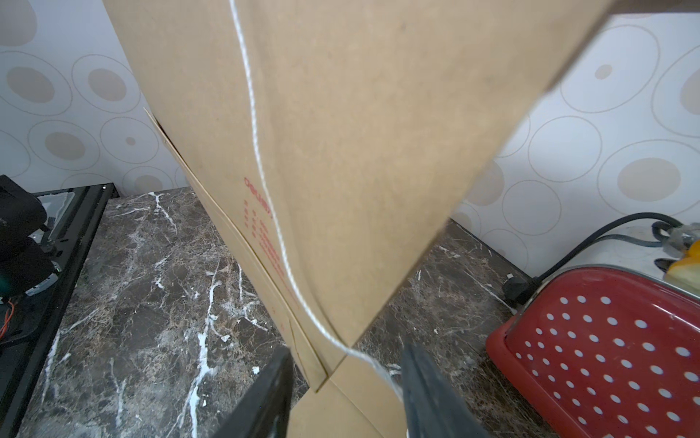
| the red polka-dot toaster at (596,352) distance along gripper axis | 9.2 centimetres |
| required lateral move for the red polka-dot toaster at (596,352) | Right |
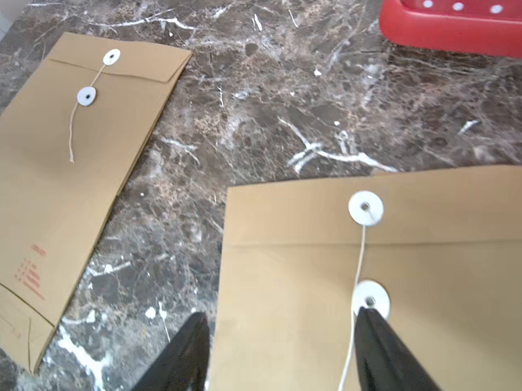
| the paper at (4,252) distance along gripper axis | 16.7 centimetres |
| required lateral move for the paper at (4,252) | Left |
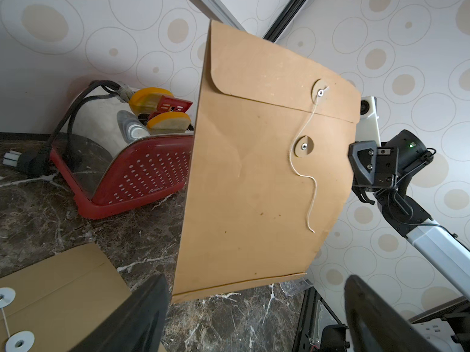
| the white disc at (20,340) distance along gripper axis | 7.1 centimetres |
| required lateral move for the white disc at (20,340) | Left |
